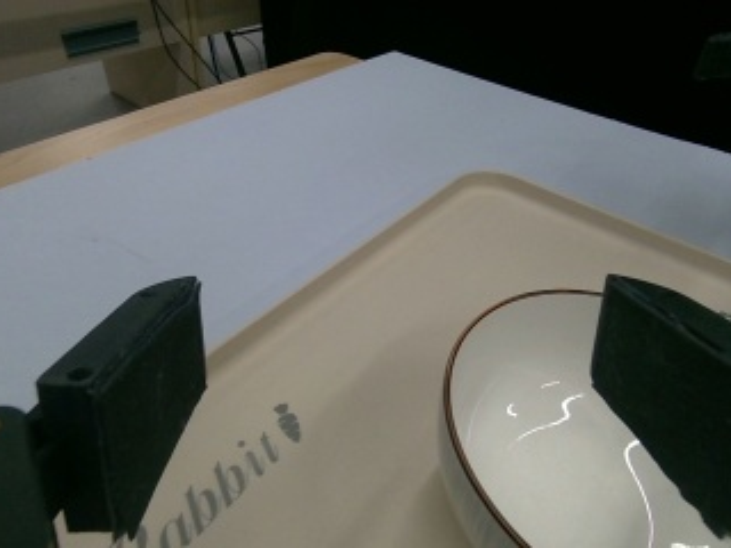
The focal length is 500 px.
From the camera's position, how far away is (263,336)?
0.796 ft

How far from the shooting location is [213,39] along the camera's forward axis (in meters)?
1.59

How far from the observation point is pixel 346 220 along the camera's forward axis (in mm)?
332

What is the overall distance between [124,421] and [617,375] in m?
0.08

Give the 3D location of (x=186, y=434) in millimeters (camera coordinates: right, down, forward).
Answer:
(-74, 67, 202)

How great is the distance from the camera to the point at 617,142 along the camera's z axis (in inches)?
17.77

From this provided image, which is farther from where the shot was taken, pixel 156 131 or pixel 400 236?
pixel 156 131

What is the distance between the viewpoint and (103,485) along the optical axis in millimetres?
62

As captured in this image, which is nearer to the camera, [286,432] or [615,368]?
[615,368]

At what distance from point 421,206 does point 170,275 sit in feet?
0.53

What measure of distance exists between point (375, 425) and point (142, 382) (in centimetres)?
15.7

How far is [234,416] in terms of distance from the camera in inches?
8.28

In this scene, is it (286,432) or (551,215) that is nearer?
(286,432)

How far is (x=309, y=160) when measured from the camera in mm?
388

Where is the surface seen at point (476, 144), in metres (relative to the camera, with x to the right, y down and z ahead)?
(0.094, -0.111, 0.429)

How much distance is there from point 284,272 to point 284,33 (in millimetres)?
1231

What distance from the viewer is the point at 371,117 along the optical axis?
1.497 feet

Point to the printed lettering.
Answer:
(238, 469)
